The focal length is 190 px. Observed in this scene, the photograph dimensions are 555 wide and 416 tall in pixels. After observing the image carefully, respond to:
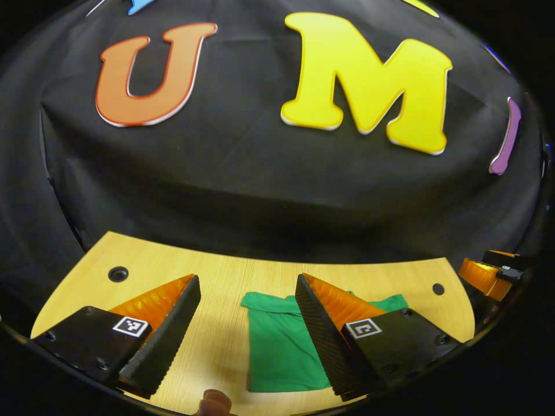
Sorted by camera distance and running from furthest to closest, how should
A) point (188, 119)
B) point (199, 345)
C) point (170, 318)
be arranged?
point (188, 119) > point (199, 345) > point (170, 318)

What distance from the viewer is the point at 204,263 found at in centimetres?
38.3

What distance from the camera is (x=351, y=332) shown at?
65 millimetres

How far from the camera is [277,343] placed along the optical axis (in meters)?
0.24

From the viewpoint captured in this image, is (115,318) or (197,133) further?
(197,133)

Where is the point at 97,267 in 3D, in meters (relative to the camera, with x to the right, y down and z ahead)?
(-0.395, 0.153, 0.242)

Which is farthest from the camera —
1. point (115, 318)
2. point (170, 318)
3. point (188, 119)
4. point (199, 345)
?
point (188, 119)

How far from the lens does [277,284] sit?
38.1cm

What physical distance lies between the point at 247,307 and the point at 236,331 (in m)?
0.06

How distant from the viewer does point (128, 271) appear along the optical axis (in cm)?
27.6

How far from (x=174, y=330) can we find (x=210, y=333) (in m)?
0.23

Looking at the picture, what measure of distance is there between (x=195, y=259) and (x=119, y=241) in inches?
8.82

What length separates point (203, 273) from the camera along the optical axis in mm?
356

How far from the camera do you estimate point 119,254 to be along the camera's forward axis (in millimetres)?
306

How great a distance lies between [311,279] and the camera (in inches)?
5.33

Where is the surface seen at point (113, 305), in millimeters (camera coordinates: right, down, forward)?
(-294, 211, 190)

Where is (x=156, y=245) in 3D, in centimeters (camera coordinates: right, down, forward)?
(-29.9, 10.7, 38.3)

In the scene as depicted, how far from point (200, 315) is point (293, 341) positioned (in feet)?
0.59

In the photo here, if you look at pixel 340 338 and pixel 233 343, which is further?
pixel 233 343

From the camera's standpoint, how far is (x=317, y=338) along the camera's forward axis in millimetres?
87

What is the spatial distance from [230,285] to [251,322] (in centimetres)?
10.5

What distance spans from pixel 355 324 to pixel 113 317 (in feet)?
0.42

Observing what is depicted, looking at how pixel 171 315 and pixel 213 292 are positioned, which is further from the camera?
pixel 213 292
